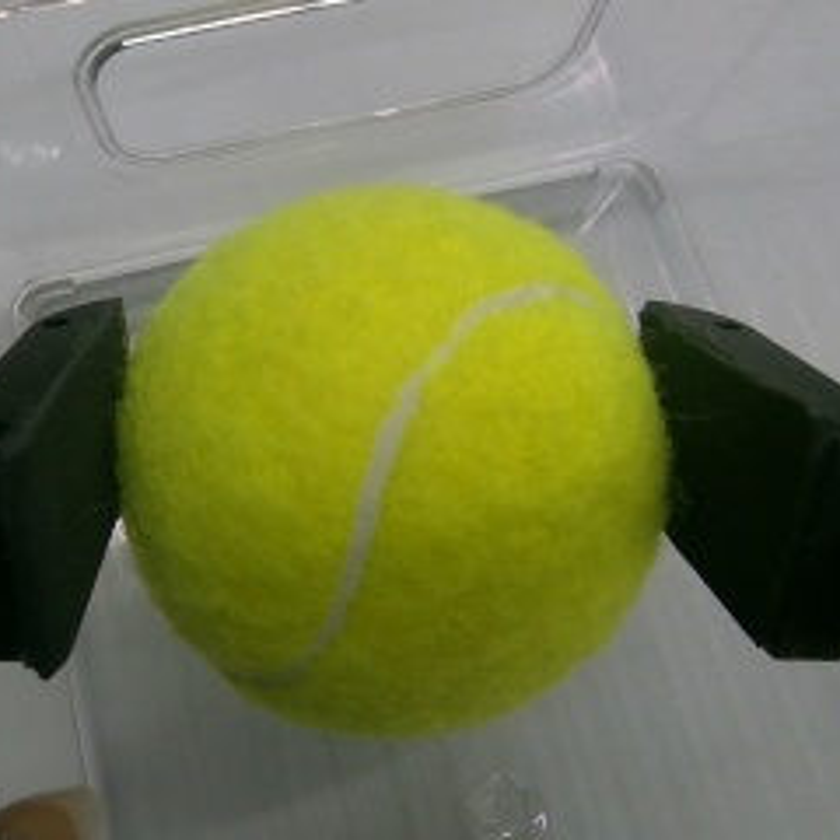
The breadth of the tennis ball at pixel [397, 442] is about 67 millimetres.
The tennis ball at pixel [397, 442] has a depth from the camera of 77 millimetres.
